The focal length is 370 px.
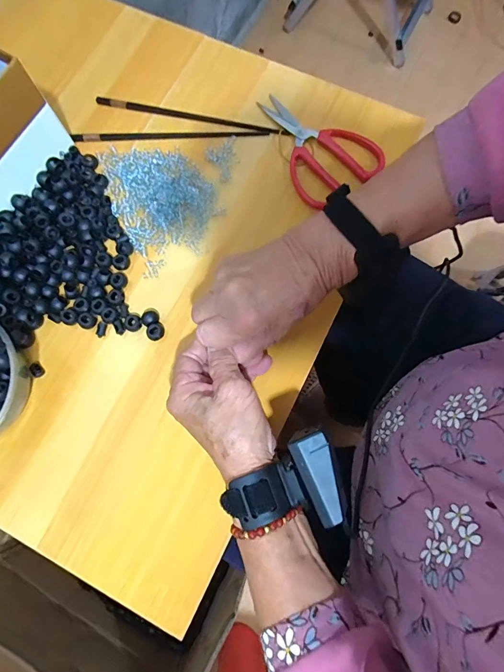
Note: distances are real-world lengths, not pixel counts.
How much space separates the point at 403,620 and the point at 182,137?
512 millimetres

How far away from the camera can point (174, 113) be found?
44.3 cm

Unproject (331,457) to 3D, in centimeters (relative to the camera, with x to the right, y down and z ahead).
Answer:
(6.1, 9.2, 28.0)

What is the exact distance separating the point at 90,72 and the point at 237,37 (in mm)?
767

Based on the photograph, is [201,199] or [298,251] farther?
[201,199]

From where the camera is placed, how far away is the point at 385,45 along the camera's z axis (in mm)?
1092

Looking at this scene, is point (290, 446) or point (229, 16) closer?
point (290, 446)

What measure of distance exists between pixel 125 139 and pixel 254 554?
452 millimetres

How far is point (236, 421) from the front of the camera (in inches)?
10.95

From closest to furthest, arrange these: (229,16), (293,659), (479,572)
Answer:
(479,572), (293,659), (229,16)

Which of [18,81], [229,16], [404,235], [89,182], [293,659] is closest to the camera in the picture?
[293,659]

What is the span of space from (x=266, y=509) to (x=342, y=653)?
0.314 feet

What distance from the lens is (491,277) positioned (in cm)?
89.7

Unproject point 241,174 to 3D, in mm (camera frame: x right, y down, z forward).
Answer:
(-12, -187, 426)

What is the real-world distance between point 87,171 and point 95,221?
6.9cm

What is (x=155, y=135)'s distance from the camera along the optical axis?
0.436m

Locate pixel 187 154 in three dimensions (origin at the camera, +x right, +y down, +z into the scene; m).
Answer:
(-0.075, -0.210, 0.426)

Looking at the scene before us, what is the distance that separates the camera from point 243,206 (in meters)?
0.421

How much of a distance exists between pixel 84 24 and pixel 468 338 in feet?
2.081

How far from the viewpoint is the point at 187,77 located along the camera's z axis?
0.459 metres

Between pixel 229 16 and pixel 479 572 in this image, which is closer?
pixel 479 572

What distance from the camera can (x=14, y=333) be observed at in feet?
1.202

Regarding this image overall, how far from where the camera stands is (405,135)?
0.447m
